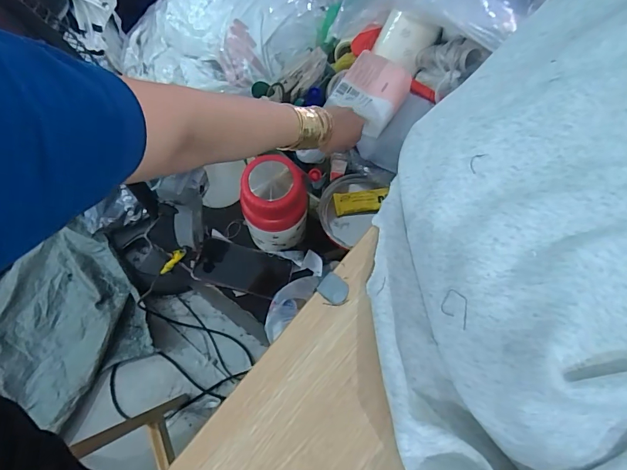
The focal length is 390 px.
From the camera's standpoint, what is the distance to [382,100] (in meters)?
0.612

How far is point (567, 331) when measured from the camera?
8.68 inches

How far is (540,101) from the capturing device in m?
0.284

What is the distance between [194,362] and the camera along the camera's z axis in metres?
1.038

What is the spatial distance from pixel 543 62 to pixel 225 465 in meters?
0.377

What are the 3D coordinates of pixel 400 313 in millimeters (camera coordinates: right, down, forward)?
(68, 62, 308)

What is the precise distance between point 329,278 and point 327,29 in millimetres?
901

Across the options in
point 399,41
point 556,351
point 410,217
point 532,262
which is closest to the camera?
point 556,351

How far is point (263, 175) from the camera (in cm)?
53.9

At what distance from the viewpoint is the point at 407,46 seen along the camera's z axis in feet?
2.195

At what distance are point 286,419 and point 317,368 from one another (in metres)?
0.042

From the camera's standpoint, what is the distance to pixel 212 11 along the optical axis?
1.034 meters

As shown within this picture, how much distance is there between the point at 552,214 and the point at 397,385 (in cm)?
15.5

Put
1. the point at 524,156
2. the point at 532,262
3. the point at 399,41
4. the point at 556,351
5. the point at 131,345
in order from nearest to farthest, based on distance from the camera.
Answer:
1. the point at 556,351
2. the point at 532,262
3. the point at 524,156
4. the point at 399,41
5. the point at 131,345

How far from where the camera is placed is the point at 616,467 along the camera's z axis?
0.214 m

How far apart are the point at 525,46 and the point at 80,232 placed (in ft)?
3.807

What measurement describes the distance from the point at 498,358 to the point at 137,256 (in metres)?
1.095

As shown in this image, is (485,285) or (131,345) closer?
(485,285)

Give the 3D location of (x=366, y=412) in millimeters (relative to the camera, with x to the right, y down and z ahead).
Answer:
(38, 128, 283)

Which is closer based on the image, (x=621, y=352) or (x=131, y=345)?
(x=621, y=352)

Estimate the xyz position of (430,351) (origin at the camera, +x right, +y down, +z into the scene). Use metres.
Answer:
(0.089, 0.088, 0.299)

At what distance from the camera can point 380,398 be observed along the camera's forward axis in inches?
11.29

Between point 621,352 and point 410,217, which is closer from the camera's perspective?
point 621,352
